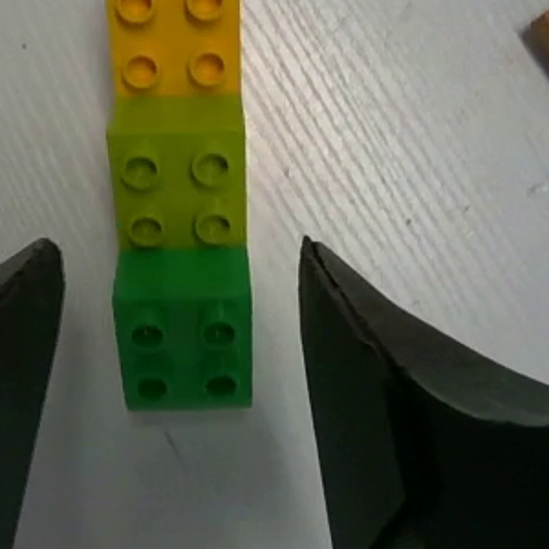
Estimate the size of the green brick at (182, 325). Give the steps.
True size ≈ 3.8 cm
Opposite edges: (181, 249), (185, 408)
Apparent size = √((185 - 181)² + (408 - 249)²) = 159 px
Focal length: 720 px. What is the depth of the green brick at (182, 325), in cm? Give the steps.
Distance = focal length · true size / apparent size = 720 · 3.8 / 159 = 17.2 cm
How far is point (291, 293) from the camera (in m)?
0.21
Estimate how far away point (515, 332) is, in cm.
20.7
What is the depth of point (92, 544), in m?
0.20
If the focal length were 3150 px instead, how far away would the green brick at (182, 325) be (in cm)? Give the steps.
Distance = focal length · true size / apparent size = 3150 · 3.8 / 159 = 75.3 cm
